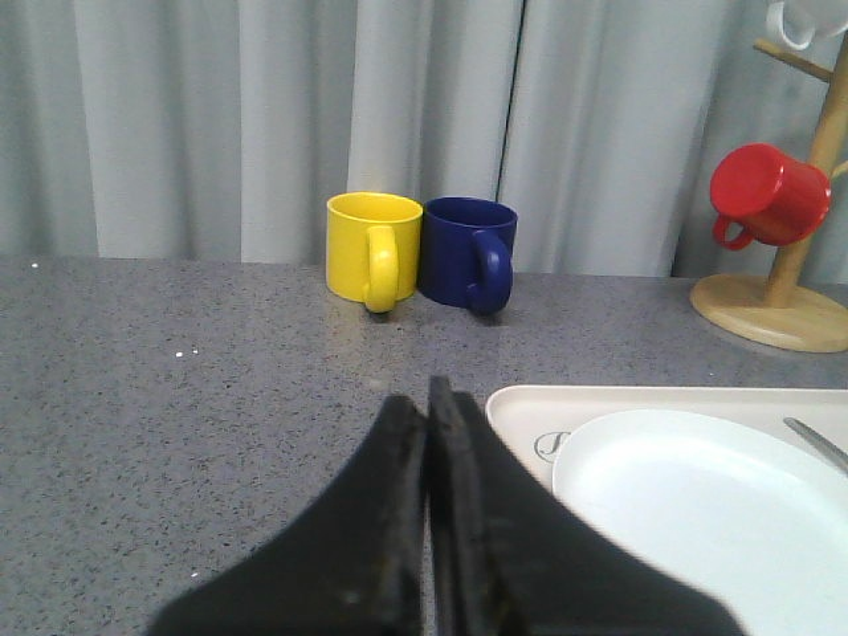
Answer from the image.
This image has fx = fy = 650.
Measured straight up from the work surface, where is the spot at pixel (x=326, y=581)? about 20.8cm
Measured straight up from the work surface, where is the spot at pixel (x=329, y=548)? about 20.6cm
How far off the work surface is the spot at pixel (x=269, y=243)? about 1.9cm
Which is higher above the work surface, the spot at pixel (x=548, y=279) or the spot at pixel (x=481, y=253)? the spot at pixel (x=481, y=253)
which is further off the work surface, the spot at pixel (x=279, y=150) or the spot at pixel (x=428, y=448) the spot at pixel (x=428, y=448)
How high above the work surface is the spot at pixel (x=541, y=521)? about 20.7cm
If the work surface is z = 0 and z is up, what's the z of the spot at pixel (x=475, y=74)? about 19.8cm
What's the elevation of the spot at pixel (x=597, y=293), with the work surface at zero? about 0.0cm
